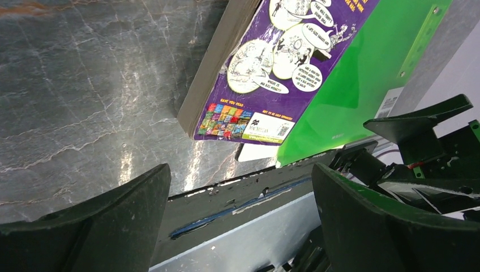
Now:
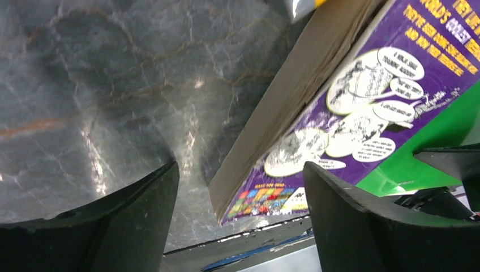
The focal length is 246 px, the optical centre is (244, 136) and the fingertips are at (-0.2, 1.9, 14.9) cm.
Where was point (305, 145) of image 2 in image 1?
[257, 59]
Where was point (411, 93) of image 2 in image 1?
[325, 20]
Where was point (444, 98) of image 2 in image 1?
[347, 32]
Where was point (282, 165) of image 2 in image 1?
[240, 78]
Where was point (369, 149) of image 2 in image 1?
[303, 76]
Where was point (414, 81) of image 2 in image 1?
[325, 7]
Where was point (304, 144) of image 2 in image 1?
[256, 58]
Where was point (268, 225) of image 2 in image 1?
[229, 179]
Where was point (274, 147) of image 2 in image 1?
[234, 52]
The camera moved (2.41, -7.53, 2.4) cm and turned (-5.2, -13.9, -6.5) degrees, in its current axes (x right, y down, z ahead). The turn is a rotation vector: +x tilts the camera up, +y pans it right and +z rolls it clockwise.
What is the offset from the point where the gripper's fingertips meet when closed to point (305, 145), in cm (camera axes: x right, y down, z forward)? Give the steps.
Same point in image 1: (257, 59)
Lens distortion: small
Without the rotation = (257, 59) rotated by (5.2, 13.9, 6.5) degrees = (331, 35)
Parallax in y = 35 − 145 = -110 px
Pixels from centre = 35 − 136 = -101 px
Depth = (focal length × move down − pixels from centre × move ahead) / parallax = (246 × (-7.53) − (-101) × 2.4) / (-110) = (-1852.38 − (-242.4)) / (-110) = -1609.98 / (-110) = 14.6 cm
Right of the camera = (x − centre x) × depth / focal length = (305 − 244) × 14.6 / 246 = 3.6 cm
Down from the camera = (y − centre y) × depth / focal length = (145 − 136) × 14.6 / 246 = 0.5 cm
Offset = (right, down, depth) − fingertips = (3.6, 0.5, 14.6) − (-0.2, 1.9, 14.9) = (3.8, -1.4, -0.3) cm
Would the fingertips close on that exact spot? maybe
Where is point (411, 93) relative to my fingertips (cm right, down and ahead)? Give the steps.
Same point in image 1: (325, 20)
Lens distortion: small
Without the rotation = (325, 20) rotated by (5.2, 13.9, 6.5) degrees = (422, -11)
Parallax in y = -11 − 93 = -104 px
Pixels from centre = -11 − 136 = -147 px
Depth = (focal length × move down − pixels from centre × move ahead) / parallax = (246 × (-7.53) − (-147) × 2.4) / (-104) = (-1852.38 − (-352.8)) / (-104) = -1499.58 / (-104) = 14.4 cm
Right of the camera = (x − centre x) × depth / focal length = (411 − 244) × 14.4 / 246 = 9.8 cm
Down from the camera = (y − centre y) × depth / focal length = (93 − 136) × 14.4 / 246 = -2.5 cm
Offset = (right, down, depth) − fingertips = (9.8, -2.5, 14.4) − (-0.2, 1.9, 14.9) = (10.0, -4.4, -0.5) cm
Would the fingertips close on that exact spot? no
